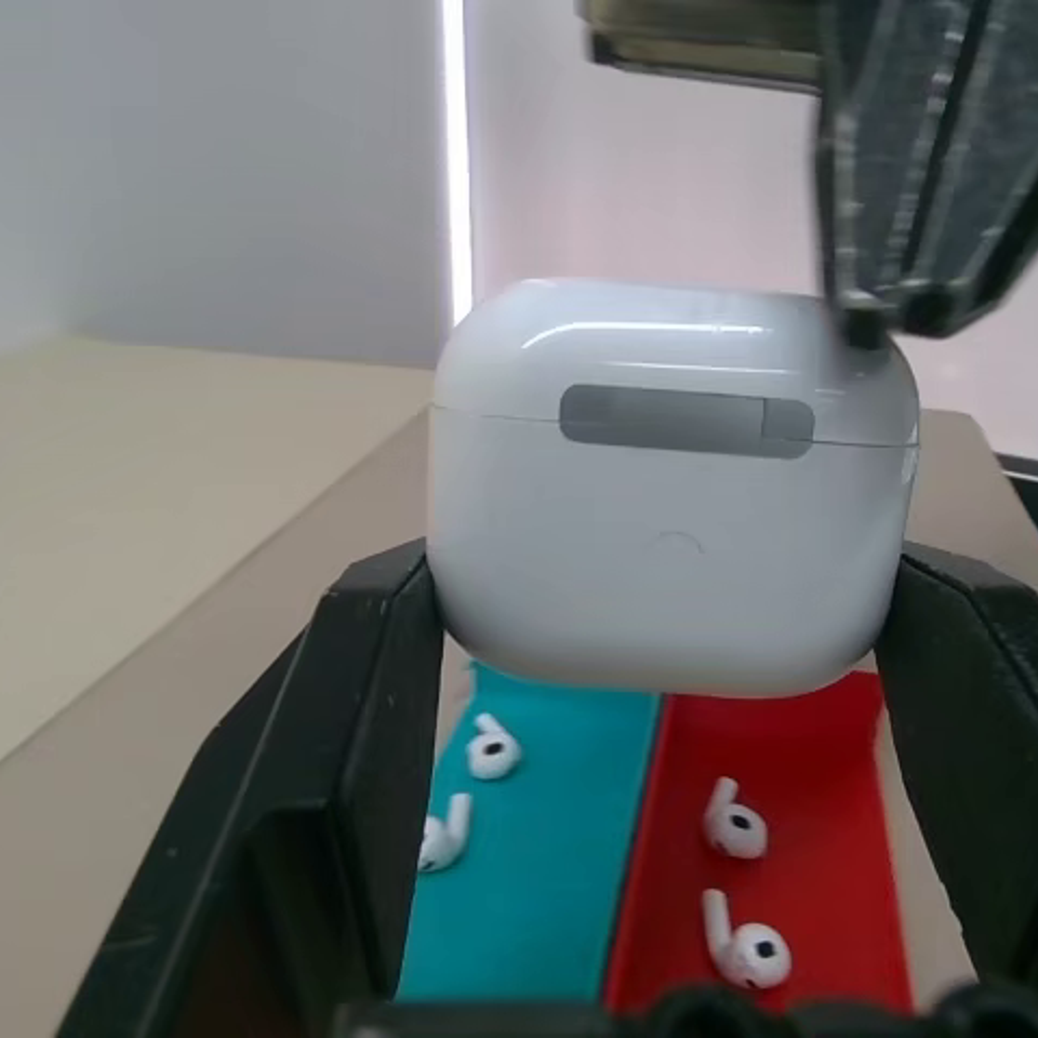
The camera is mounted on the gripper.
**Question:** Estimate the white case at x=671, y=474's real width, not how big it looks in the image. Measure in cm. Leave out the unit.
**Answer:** 5

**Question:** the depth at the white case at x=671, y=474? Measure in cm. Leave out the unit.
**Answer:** 8

